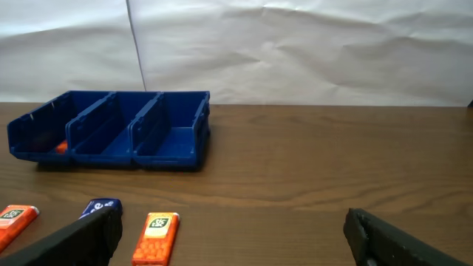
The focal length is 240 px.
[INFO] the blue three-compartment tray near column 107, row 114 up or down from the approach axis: down
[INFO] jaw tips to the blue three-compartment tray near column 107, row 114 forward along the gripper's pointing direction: 33.7 cm
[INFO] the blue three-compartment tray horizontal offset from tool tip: 24.5 cm to the left
